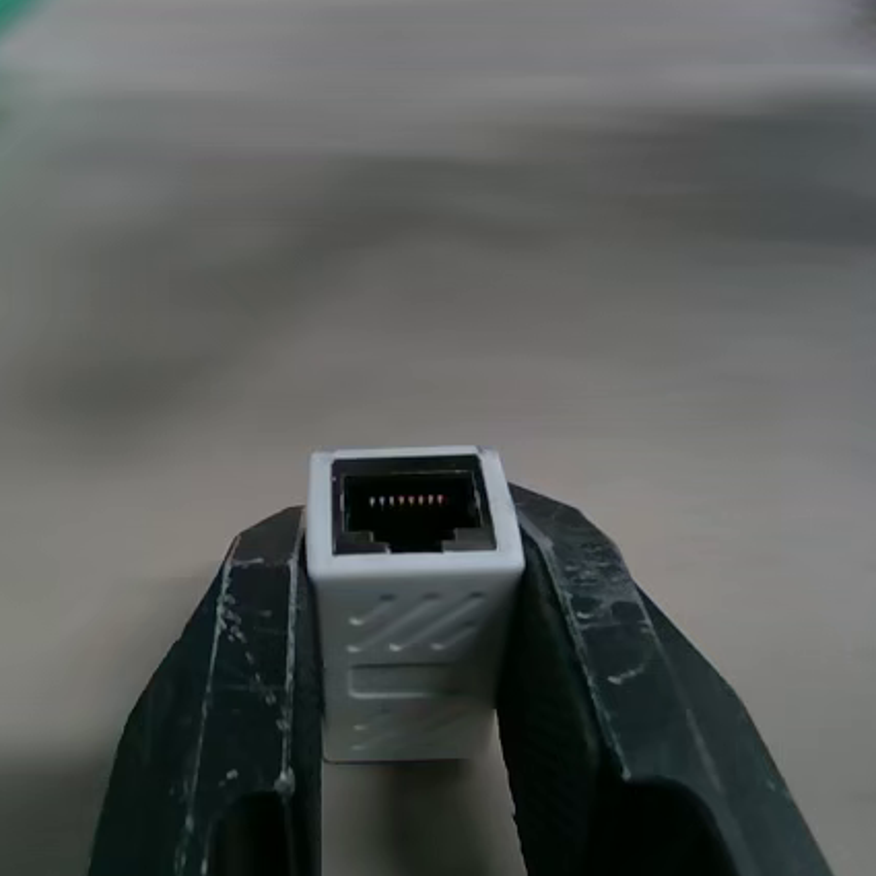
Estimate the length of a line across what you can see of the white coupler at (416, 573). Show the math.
Physical size ≈ 3.6 cm
Opposite edges: (410, 449), (425, 760)
Size in pixels = √((425 − 410)² + (760 − 449)²) = 311 px
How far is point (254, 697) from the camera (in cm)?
6.4
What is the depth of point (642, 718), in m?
0.061
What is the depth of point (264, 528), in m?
0.084
